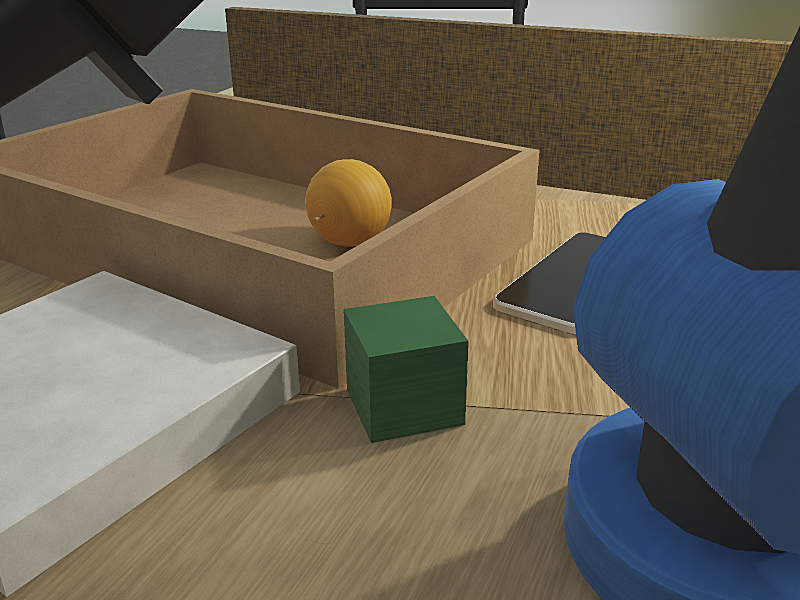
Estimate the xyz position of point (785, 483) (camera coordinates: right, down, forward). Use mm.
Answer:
(124, 59, 261)

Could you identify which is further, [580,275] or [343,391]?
[580,275]

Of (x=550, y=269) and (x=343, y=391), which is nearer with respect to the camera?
(x=343, y=391)

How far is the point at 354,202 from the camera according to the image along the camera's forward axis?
1.976 feet

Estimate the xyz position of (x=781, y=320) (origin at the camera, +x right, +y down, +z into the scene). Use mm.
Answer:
(120, 6, 255)

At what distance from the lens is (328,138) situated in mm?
728

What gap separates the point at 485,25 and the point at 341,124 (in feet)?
1.18

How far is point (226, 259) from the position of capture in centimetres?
48.1

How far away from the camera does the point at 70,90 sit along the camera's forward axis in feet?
13.75

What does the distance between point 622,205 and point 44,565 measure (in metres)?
0.56

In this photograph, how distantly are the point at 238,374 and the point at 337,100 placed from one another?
0.75 m

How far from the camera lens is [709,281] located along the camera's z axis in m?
0.28

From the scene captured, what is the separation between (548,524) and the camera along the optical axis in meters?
0.37

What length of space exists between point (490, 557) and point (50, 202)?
0.39 metres

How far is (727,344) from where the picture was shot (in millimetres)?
266

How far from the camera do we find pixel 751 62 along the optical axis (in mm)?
884

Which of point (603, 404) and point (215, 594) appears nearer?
point (215, 594)
